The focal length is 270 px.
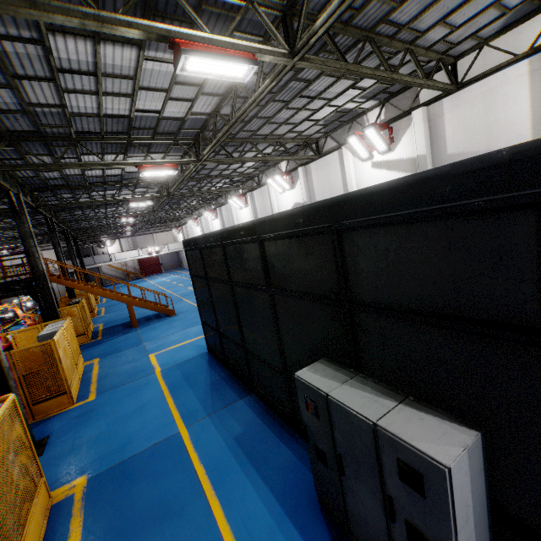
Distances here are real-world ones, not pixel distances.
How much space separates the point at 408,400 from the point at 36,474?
6796mm

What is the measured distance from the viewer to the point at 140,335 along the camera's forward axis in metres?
14.9

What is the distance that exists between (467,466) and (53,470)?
26.1 ft

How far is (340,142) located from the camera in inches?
594

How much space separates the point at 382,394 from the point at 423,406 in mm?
431

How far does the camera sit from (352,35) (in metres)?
7.34

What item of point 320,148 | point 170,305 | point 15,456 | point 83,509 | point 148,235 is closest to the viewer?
point 15,456

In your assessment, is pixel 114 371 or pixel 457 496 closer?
pixel 457 496

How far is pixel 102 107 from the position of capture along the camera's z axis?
28.5 ft

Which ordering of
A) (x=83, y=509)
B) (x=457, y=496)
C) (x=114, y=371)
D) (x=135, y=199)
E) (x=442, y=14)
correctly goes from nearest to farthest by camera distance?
(x=457, y=496)
(x=83, y=509)
(x=442, y=14)
(x=114, y=371)
(x=135, y=199)

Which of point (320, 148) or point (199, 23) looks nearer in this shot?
point (199, 23)

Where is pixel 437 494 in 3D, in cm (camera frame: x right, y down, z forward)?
(140, 188, 226)

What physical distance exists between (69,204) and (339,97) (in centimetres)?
1624

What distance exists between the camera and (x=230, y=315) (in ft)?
25.4

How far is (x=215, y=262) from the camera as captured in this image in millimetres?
7711

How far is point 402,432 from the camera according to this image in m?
2.55

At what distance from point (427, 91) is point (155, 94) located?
33.9 ft

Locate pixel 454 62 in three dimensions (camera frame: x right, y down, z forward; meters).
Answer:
(6.71, -7.57, 9.87)

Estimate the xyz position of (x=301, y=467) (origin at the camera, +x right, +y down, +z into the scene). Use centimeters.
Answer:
(56, 358, 490)

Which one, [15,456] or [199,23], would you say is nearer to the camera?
[15,456]

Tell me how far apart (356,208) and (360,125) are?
13.1 m

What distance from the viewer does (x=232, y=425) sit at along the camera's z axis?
634cm

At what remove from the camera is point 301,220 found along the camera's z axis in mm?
3943
